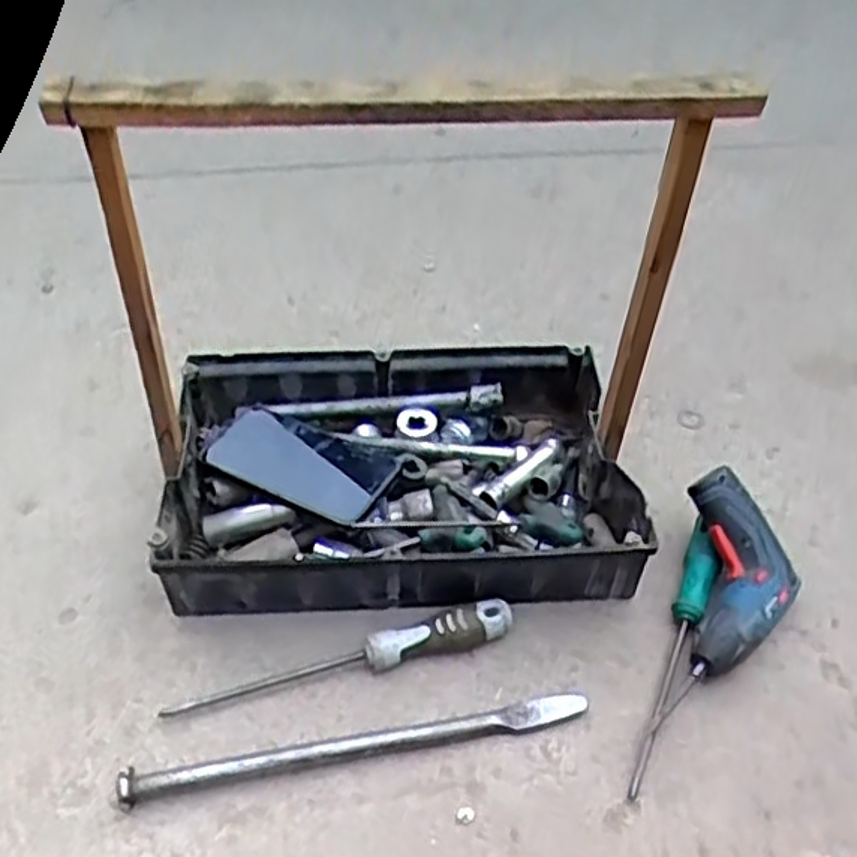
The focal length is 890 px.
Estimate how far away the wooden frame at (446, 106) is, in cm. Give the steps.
Opposite edges: (40, 102), (765, 102)
Real span across the view ≈ 46.1 cm
Span in pixels = 765 - 40 = 725 px
Depth = focal length · real span / span in pixels = 890 · 46.1 / 725 = 56.6 cm
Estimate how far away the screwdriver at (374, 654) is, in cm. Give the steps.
Opposite edges: (161, 710), (511, 623)
Real span across the view ≈ 25.9 cm
Span in pixels = √((511 - 161)² + (710 - 623)²) = 361 px
Depth = focal length · real span / span in pixels = 890 · 25.9 / 361 = 63.9 cm
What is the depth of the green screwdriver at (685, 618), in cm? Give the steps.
Opposite edges: (702, 520), (633, 802)
Real span across the view ≈ 21.5 cm
Span in pixels = √((702 - 633)² + (802 - 520)²) = 290 px
Depth = focal length · real span / span in pixels = 890 · 21.5 / 290 = 66.0 cm
